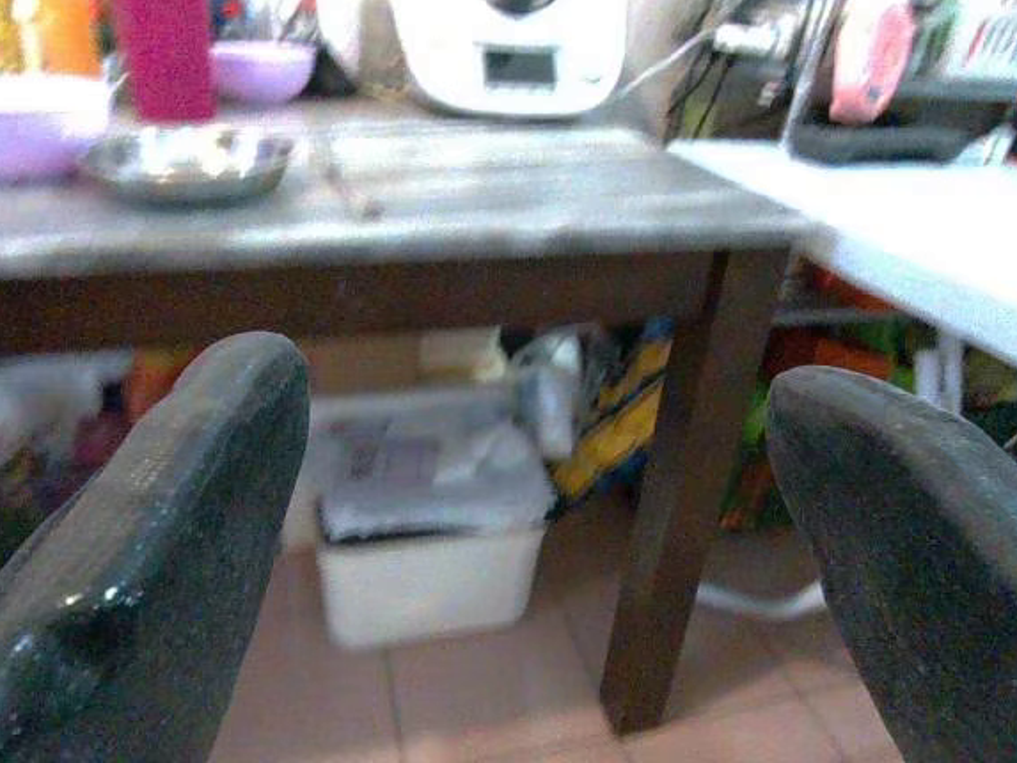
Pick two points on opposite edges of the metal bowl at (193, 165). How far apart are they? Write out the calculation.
True span ≈ 14.0 cm
Opposite edges: (84, 165), (286, 165)
Apparent span = 286 - 84 = 202 px
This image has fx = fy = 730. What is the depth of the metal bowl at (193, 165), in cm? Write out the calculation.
Depth = focal length * true span / apparent span = 730 * 14.0 / 202 = 50.6 cm
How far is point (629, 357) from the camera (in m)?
1.01
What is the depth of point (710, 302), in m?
0.61
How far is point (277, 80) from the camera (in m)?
0.85
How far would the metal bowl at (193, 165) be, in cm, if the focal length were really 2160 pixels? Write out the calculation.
Depth = focal length * true span / apparent span = 2160 * 14.0 / 202 = 149.7 cm
